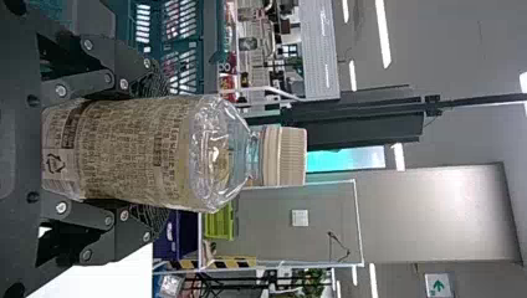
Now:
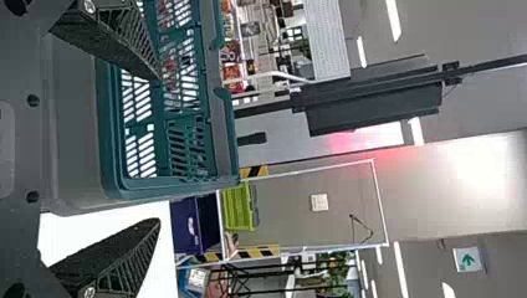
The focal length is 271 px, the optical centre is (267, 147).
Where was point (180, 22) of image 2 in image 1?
[184, 35]
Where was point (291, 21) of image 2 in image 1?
[287, 38]
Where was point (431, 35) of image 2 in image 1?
[418, 67]
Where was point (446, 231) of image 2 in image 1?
[420, 256]
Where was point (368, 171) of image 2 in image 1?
[349, 192]
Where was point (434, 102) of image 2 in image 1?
[416, 130]
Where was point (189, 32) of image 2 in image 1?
[191, 45]
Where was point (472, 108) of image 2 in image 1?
[451, 139]
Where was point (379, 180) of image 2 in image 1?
[359, 201]
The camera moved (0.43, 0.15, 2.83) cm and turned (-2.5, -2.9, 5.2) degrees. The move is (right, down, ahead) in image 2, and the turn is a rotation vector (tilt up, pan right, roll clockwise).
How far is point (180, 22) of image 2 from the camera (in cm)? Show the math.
In image 1: (184, 35)
Lens distortion: small
Corrected for the turn = (184, 35) rotated by (2.5, 2.9, -5.2) degrees = (187, 30)
Disparity in y = 30 − 22 = 8 px, too small to triangulate
Depth ≈ 52.2 cm
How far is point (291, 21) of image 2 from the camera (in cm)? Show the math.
In image 1: (287, 38)
Lens distortion: small
Corrected for the turn = (287, 38) rotated by (2.5, 2.9, -5.2) degrees = (291, 21)
Disparity in x = 291 − 291 = 0 px, too small to triangulate
Depth ≈ 740.4 cm
